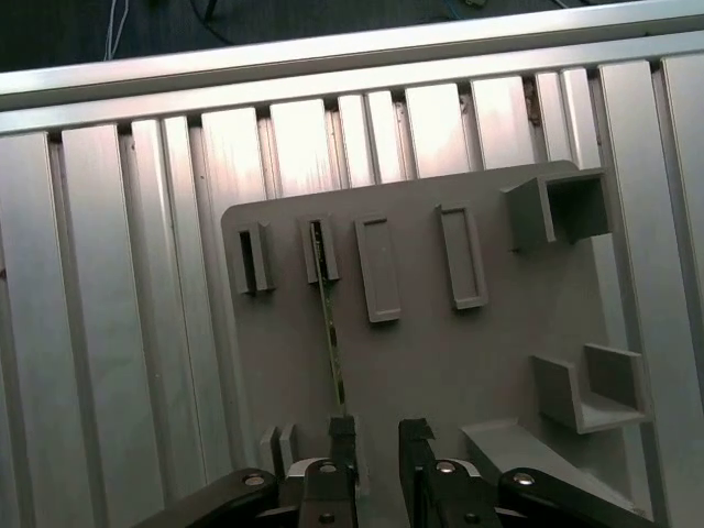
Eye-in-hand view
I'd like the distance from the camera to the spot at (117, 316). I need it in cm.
24.4 cm
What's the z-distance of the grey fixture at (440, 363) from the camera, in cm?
24.2 cm
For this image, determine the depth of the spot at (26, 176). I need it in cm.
24.6 cm
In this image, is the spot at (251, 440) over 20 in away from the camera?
no
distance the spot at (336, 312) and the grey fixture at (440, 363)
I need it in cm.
6.5 cm
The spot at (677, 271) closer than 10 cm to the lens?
no
